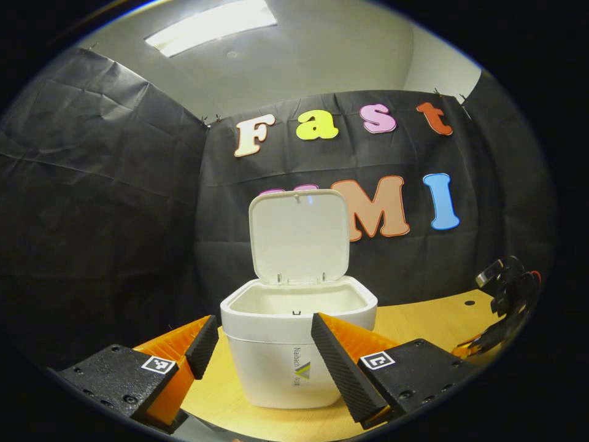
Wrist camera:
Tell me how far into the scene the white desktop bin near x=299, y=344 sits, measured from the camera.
207 mm or so.
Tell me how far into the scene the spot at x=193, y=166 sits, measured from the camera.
963 mm or so.
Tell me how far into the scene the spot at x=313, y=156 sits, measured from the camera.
896 mm or so.
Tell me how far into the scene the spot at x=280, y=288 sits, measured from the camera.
368 mm or so.
